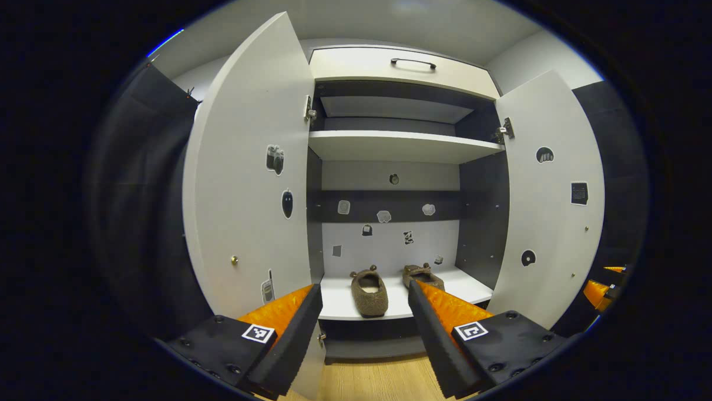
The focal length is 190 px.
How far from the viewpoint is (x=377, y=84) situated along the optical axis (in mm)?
410

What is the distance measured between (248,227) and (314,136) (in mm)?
297

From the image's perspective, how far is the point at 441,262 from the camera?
653 mm

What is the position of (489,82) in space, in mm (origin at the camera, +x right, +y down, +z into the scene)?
(413, -423, 361)

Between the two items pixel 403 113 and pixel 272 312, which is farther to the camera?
pixel 403 113

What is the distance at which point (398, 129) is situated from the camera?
658mm

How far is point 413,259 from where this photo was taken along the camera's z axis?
0.652m

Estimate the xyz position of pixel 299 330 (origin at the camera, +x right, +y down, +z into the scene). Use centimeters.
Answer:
(-3.4, 8.7, 8.2)

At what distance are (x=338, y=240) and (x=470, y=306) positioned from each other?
58.7 cm

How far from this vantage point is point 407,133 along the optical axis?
0.387 m

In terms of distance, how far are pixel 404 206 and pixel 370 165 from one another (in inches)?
7.86

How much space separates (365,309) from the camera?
0.379 metres

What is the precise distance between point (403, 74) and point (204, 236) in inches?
21.13

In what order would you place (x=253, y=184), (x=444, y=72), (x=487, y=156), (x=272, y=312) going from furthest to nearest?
(x=487, y=156) > (x=444, y=72) > (x=253, y=184) > (x=272, y=312)

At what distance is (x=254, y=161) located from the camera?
18.3 cm

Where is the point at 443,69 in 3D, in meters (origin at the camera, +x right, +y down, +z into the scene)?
(0.242, -0.423, 0.365)

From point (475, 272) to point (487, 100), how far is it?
634mm

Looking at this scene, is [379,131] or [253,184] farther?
[379,131]

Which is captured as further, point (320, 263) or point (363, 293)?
point (320, 263)

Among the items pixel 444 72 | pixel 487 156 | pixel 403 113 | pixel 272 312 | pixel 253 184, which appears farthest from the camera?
pixel 403 113

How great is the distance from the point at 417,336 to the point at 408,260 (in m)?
0.338

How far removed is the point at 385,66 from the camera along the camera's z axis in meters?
0.372

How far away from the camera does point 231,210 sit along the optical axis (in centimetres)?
14.4
